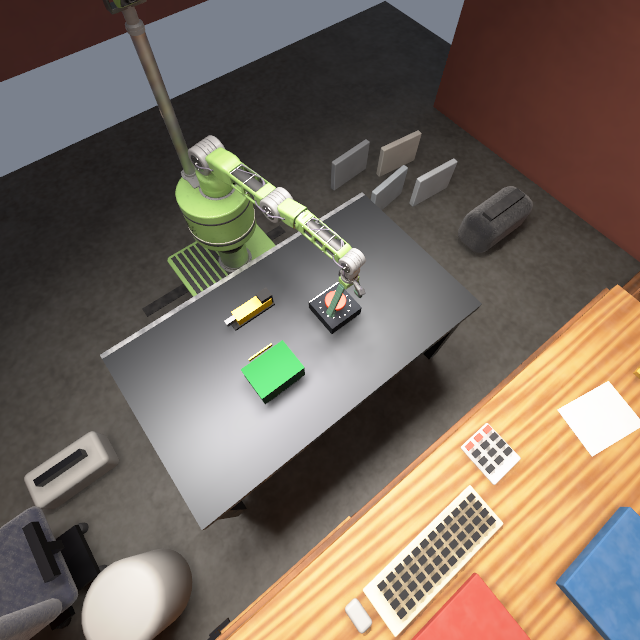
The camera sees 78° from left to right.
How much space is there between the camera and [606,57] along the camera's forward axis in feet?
7.98

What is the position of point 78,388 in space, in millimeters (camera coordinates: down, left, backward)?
(443, 1562, -2539)

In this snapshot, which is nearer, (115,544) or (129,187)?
(115,544)

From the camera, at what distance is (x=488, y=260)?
9.776 ft

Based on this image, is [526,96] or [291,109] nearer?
[526,96]

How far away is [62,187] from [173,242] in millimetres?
1145

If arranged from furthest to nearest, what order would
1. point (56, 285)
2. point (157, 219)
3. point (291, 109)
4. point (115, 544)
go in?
point (291, 109) > point (157, 219) > point (56, 285) > point (115, 544)

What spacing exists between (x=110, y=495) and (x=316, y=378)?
1.50 metres

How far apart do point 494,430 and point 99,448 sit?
2.08 metres

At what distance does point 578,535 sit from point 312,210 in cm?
261.0

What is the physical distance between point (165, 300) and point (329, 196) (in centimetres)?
153.5

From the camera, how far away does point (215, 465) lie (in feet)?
5.30

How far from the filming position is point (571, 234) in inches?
121.60

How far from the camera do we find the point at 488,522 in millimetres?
1514

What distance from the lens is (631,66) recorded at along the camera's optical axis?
236.1 centimetres

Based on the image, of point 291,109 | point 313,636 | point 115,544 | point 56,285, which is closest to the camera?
point 313,636

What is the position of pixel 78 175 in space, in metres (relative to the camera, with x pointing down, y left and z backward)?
(-1.219, 2.038, -3.312)

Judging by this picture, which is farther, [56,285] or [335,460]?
[56,285]

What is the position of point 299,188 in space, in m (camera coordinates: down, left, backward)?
(-1.095, 0.171, -3.269)

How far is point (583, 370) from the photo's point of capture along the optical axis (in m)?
1.82

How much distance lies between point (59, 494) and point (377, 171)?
312.6 centimetres

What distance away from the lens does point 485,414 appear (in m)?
1.73

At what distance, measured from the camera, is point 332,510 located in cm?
224.9
